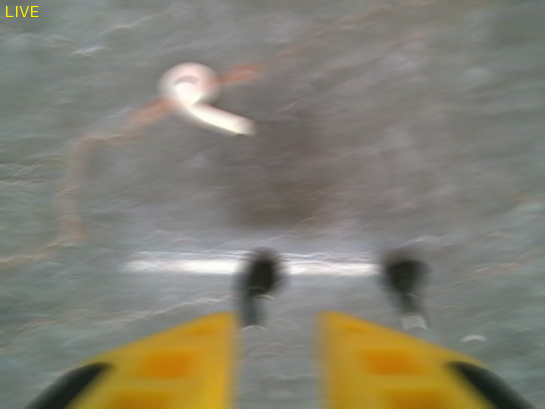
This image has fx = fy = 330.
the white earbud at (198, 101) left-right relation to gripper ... left
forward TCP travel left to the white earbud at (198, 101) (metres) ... 0.06
